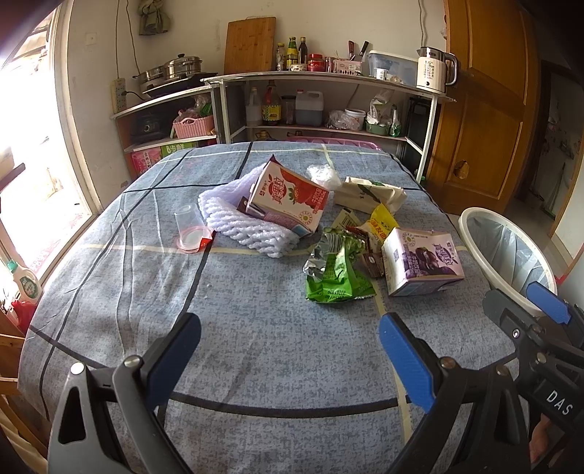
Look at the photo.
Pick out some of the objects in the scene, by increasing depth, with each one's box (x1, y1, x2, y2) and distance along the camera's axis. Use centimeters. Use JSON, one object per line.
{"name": "purple milk carton box", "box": [382, 228, 464, 296], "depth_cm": 16.0}
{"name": "green snack wrapper", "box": [303, 228, 375, 303], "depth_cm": 17.5}
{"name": "yellow snack wrapper", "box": [357, 204, 399, 253], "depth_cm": 22.0}
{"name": "crumpled clear plastic", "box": [307, 164, 342, 191], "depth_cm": 22.2}
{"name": "clear plastic cup", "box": [174, 205, 210, 250], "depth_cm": 25.0}
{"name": "pink plastic basket", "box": [173, 115, 215, 139], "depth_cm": 92.2}
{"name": "crumpled clear plastic", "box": [326, 110, 361, 130], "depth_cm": 110.1}

